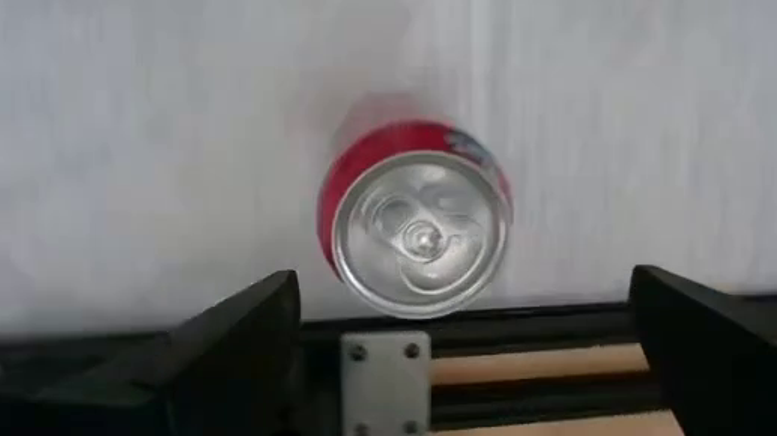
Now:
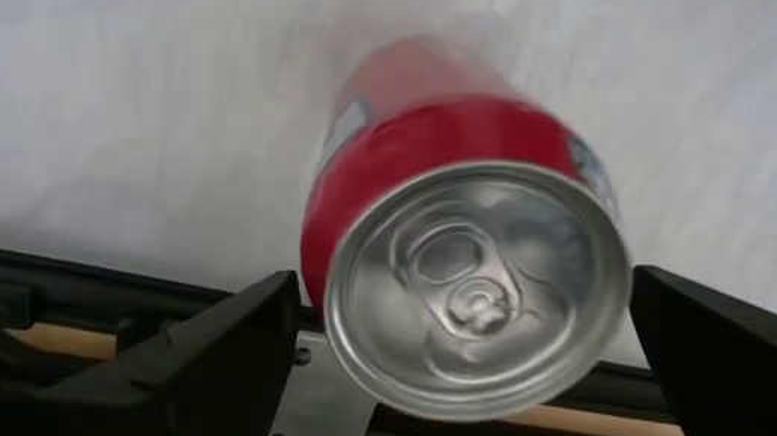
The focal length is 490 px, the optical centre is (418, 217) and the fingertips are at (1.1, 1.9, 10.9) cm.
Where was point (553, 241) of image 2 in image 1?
[457, 192]
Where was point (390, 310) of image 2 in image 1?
[376, 257]
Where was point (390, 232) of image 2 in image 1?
[359, 210]
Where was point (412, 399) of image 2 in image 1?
[407, 313]
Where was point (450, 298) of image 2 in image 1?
[404, 239]
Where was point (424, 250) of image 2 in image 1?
[381, 215]
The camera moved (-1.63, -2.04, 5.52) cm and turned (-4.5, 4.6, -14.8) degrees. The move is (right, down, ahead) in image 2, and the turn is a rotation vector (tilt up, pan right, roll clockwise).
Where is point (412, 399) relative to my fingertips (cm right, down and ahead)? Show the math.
Match in image 1: (407, 313)
Lens distortion: small
Without the rotation = (407, 313) rotated by (4.5, -4.6, 14.8) degrees = (349, 264)
Parallax in y = 264 - 399 = -135 px
Pixels from centre = 264 - 217 = 47 px
Depth = (focal length * move down - pixels from centre * move ahead) / parallax = (490 * (-2.04) - 47 * 5.52) / (-135) = (-999.6 - 259.44) / (-135) = -1259.04 / (-135) = 9.3 cm
Right of the camera = (x - centre x) * depth / focal length = (412 - 418) * 9.3 / 490 = -0.1 cm
Down from the camera = (y - centre y) * depth / focal length = (399 - 217) * 9.3 / 490 = 3.5 cm
From the fingertips = (right, down, depth) - fingertips = (-0.1, 3.5, 9.3) - (1.1, 1.9, 10.9) = (-1.2, 1.6, -1.6) cm
Between the fingers? yes
